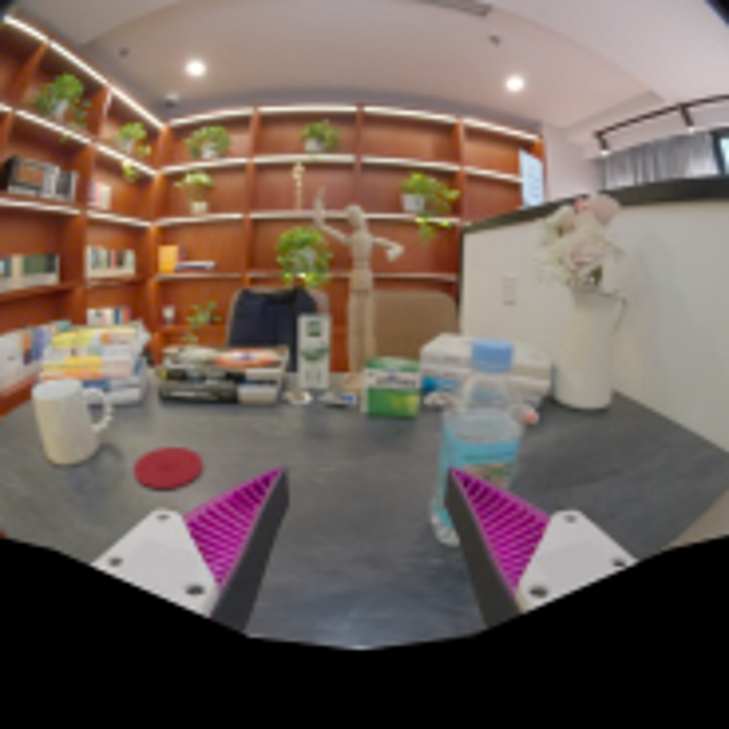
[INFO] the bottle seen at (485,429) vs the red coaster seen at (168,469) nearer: the bottle
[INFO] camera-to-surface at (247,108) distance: 2.0 m
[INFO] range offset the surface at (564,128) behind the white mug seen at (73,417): 1.7 m
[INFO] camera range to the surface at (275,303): 1.2 m
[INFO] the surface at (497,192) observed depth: 2.4 m
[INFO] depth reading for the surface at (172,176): 2.2 m
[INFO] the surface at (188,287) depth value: 2.5 m
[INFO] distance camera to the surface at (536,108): 1.9 m
